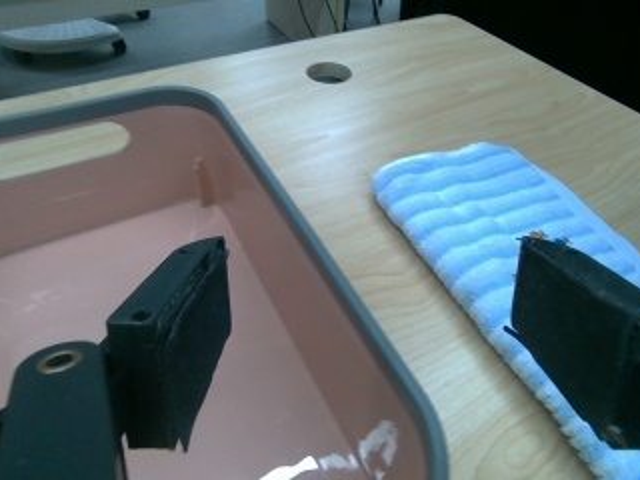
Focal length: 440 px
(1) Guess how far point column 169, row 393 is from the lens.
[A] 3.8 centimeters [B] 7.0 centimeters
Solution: [B]
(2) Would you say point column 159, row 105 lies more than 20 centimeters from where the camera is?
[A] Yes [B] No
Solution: [A]
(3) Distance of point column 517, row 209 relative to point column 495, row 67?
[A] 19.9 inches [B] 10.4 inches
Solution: [B]
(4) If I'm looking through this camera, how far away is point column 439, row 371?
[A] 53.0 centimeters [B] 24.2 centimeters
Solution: [B]
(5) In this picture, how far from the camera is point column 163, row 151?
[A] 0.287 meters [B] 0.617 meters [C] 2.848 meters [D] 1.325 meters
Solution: [A]
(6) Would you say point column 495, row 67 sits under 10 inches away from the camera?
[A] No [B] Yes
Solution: [A]
